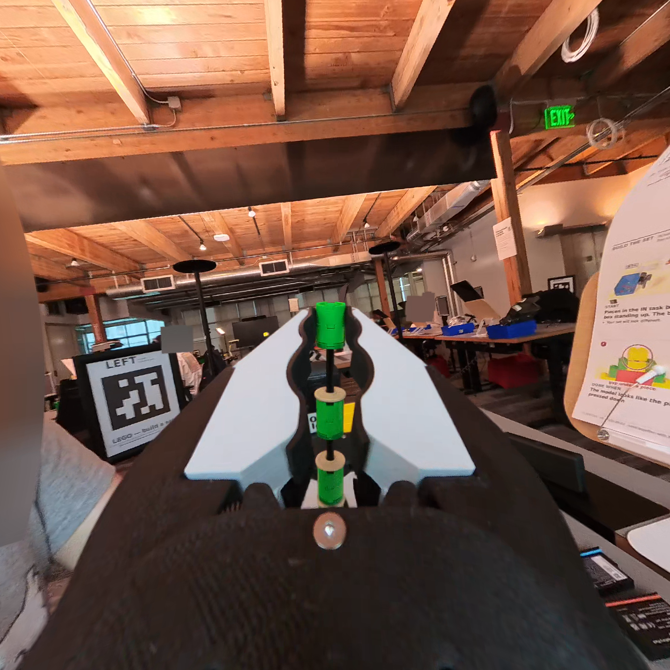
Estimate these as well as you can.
### How far does the spot at 48,181 lie from the point of view of this shot?
2.62 m

### Distance of the spot at 52,193 from the lens?
2.64 m

### Depth to the spot at 58,134, please.
2.50 m

### Give me the depth of the spot at 56,542.
0.33 m

### Could you work out the distance between the spot at 56,542 and the spot at 52,193?
3.64 m

